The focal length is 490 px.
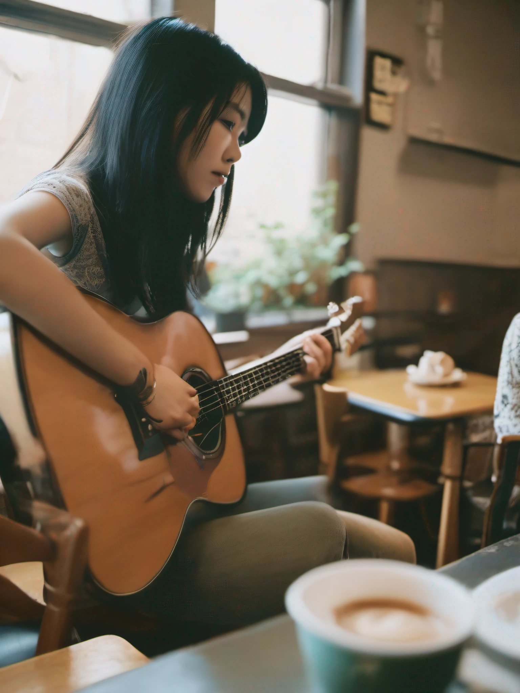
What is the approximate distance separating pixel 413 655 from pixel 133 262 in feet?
2.20

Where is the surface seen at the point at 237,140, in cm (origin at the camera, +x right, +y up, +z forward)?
(-4, 35, 82)

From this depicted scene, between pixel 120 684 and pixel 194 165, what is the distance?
2.28ft

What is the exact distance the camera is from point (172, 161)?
754 mm

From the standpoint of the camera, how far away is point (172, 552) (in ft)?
2.25

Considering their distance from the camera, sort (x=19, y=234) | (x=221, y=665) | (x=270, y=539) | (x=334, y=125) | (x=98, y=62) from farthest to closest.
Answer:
(x=334, y=125) → (x=98, y=62) → (x=270, y=539) → (x=19, y=234) → (x=221, y=665)

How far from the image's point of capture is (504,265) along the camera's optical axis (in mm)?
1496

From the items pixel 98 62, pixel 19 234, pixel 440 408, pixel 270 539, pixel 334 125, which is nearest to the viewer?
pixel 19 234

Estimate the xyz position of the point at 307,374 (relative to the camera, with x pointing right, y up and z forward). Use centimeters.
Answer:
(11, -6, 109)

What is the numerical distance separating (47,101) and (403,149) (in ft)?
3.62

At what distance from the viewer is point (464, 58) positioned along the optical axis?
57.6 inches

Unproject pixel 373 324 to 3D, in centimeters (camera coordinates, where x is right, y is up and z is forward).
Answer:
(41, 8, 175)

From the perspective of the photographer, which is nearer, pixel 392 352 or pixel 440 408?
pixel 440 408

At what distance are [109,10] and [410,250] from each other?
115 cm

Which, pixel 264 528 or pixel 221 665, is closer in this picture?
pixel 221 665

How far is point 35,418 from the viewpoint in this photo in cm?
59

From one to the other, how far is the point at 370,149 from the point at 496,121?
0.38 metres

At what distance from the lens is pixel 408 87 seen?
60.4 inches

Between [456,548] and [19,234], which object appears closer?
[19,234]

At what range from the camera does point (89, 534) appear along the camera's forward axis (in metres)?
0.61

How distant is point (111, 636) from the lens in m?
0.55

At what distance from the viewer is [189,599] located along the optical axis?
0.68 metres

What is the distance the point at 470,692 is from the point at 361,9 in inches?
63.4
